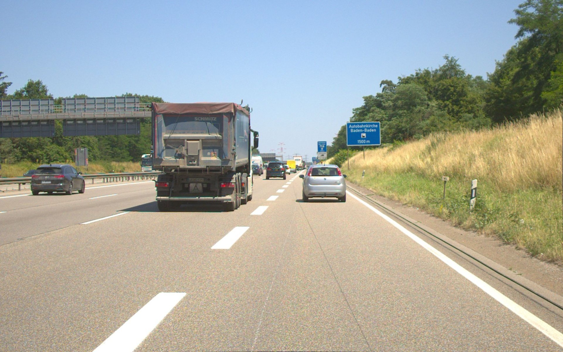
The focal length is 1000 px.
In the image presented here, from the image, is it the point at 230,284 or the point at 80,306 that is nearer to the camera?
the point at 80,306

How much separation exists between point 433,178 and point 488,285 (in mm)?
32470

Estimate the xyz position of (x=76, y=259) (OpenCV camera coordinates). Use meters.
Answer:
(-3.15, 1.34, 15.60)

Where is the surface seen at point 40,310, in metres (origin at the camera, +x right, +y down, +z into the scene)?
(-2.46, 1.41, 10.32)

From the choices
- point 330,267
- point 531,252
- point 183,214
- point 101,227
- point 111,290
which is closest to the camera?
point 111,290

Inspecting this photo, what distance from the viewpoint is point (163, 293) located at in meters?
11.7

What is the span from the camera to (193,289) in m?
12.1

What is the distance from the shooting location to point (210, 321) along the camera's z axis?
381 inches

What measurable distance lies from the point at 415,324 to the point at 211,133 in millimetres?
20156

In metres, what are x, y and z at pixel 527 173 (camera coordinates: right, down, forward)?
(6.73, 0.04, 27.31)

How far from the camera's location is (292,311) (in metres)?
10.4

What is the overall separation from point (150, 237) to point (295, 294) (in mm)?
8747

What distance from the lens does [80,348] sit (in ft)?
27.0

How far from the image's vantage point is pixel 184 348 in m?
8.33

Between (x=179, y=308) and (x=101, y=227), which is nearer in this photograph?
(x=179, y=308)

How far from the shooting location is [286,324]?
957cm

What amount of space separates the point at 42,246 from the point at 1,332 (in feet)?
29.4

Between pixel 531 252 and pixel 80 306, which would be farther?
pixel 531 252

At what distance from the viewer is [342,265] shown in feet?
49.2

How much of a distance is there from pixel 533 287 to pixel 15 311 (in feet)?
20.4

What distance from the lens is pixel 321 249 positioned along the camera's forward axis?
691 inches

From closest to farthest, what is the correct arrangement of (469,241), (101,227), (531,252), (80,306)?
(80,306) < (531,252) < (469,241) < (101,227)

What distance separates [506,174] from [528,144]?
300 centimetres
